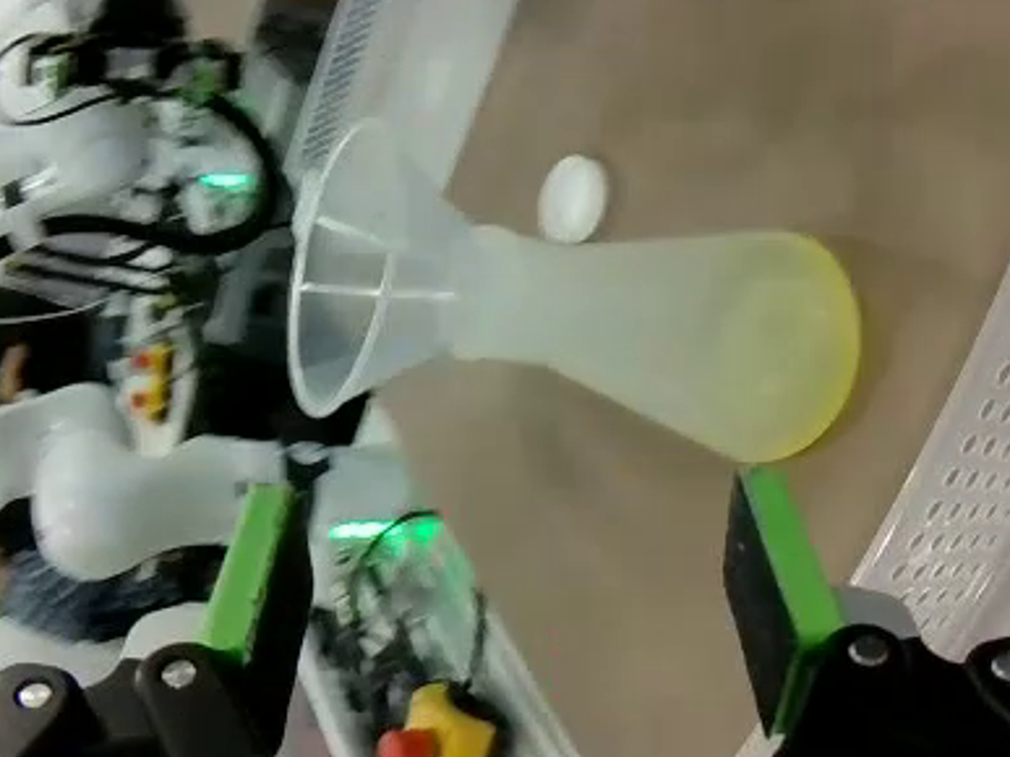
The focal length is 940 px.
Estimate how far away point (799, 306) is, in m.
0.362
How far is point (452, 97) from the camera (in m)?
0.728
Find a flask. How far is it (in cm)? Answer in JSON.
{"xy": [606, 327], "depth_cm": 33.2}
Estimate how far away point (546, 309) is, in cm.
32.2
